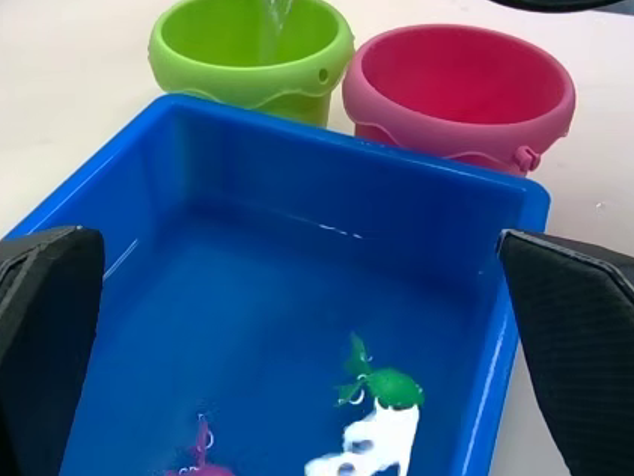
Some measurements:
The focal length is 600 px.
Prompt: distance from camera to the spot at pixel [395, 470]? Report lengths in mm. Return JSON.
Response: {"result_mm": 231}

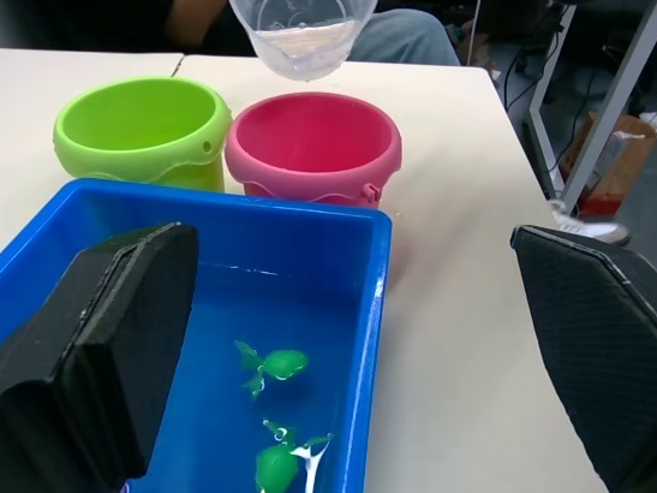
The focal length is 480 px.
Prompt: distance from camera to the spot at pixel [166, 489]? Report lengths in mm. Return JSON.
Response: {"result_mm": 217}

